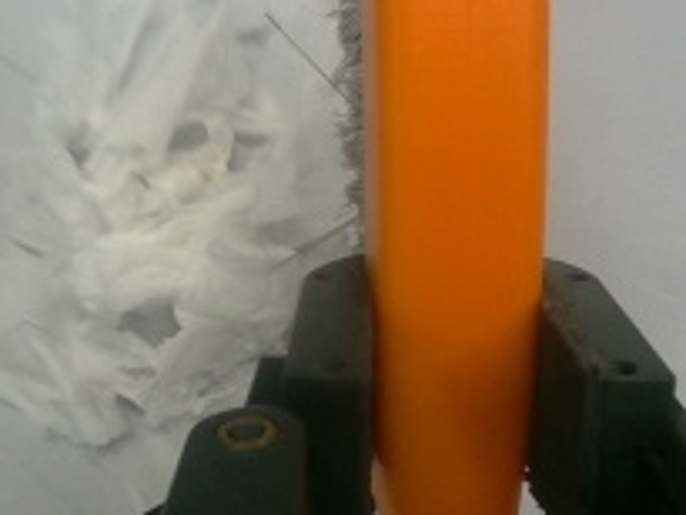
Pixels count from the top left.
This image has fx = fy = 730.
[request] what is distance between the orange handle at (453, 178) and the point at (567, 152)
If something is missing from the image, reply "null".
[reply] Roughly 0.133 metres
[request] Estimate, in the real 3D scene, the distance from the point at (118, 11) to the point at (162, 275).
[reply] Roughly 0.092 metres
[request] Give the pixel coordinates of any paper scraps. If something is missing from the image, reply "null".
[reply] (125, 279)
